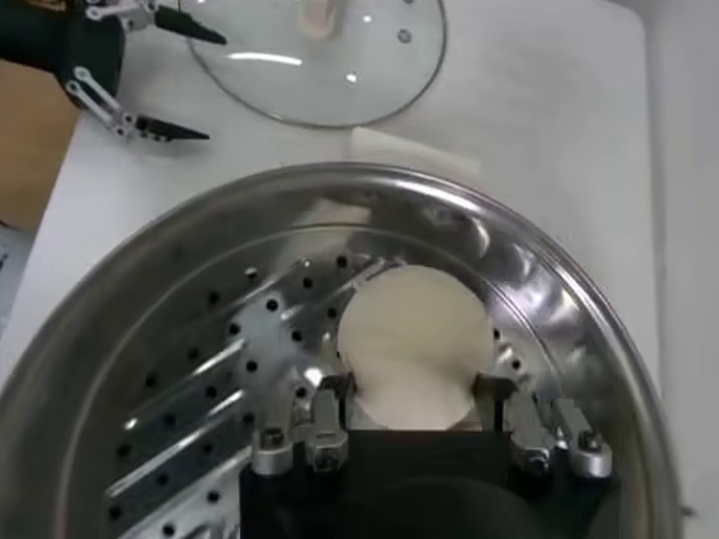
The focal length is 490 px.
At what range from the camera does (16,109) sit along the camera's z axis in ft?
3.928

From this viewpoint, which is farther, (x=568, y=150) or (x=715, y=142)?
(x=568, y=150)

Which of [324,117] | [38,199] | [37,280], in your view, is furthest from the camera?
[38,199]

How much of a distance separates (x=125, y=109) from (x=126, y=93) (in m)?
0.018

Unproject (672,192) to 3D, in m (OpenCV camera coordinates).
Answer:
(0.336, -0.083, 0.497)

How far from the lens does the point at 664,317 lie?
489 millimetres

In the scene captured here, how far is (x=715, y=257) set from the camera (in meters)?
0.427

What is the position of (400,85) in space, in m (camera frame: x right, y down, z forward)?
(0.044, -0.194, 0.511)

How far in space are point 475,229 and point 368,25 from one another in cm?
35.5

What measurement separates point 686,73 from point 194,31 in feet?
1.658

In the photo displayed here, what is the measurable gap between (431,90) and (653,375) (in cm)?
37.6

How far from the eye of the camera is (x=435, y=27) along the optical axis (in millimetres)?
541

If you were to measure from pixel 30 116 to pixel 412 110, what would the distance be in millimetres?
1100

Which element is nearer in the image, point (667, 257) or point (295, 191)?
point (295, 191)

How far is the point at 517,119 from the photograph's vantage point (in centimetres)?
52.7

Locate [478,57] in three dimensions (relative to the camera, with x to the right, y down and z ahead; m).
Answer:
(0.134, -0.239, 0.541)

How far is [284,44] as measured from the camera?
19.74 inches

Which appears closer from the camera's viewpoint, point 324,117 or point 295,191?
point 295,191

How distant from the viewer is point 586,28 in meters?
0.582

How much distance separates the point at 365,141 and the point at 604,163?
0.274 meters

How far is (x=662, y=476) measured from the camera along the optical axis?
0.218m

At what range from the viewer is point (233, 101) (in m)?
0.477

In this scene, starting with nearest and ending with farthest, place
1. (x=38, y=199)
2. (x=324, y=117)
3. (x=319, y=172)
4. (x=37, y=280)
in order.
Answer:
(x=319, y=172) < (x=37, y=280) < (x=324, y=117) < (x=38, y=199)
